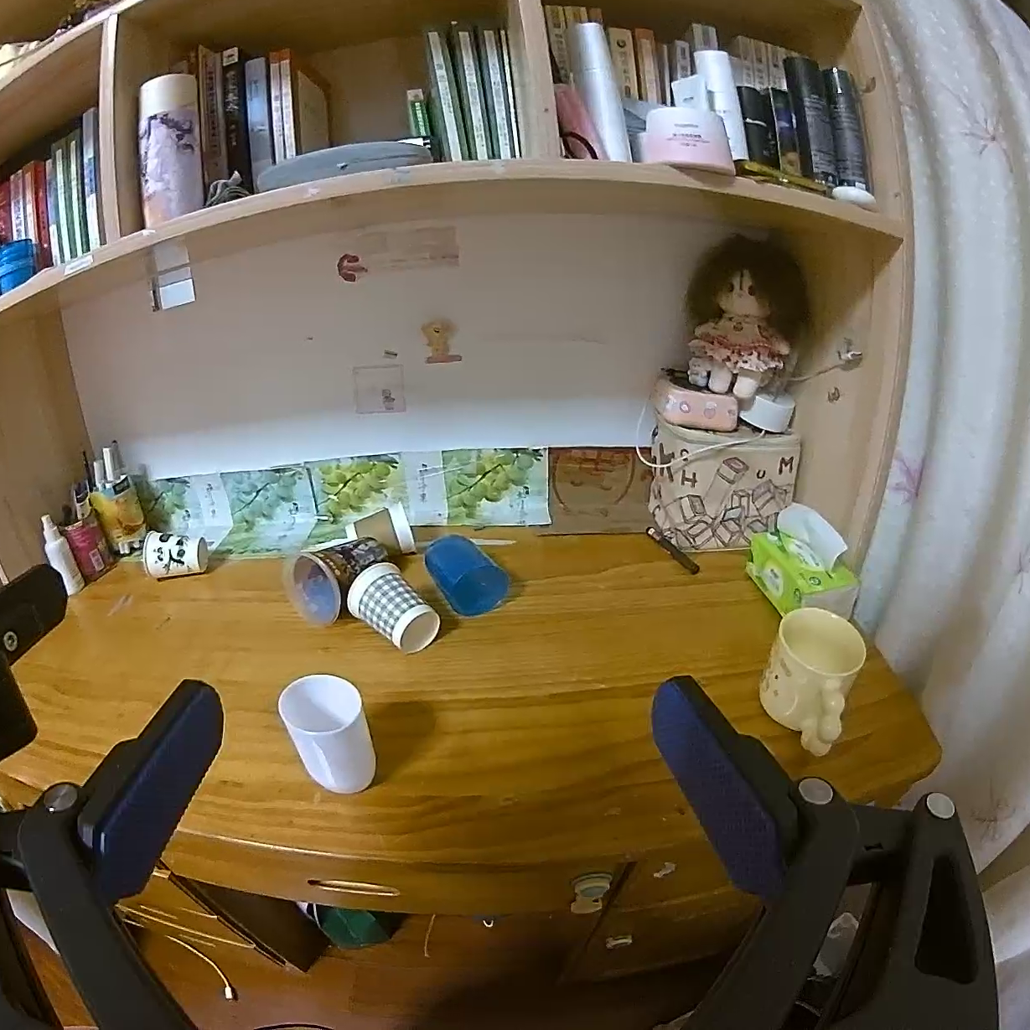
A laser rangefinder at the camera fires one pulse that strikes both the blue cup at [471, 582] and the cream mug at [825, 680]. Does the reflection off the blue cup at [471, 582] come back earlier? -> no
If this photo were turned upside down, would the cream mug at [825, 680] show up to the left or right of the blue cup at [471, 582]? -> left
Should the camera pan right to bring the cream mug at [825, 680] to the centre of the shot? -> yes
If the blue cup at [471, 582] got shoved toward the green tissue pack at [788, 570], would it move to the right from the camera's view? -> yes
A laser rangefinder at the camera fires one pulse that strikes both the green tissue pack at [788, 570] and the cream mug at [825, 680]. Does the reflection off the green tissue pack at [788, 570] come back later? -> yes
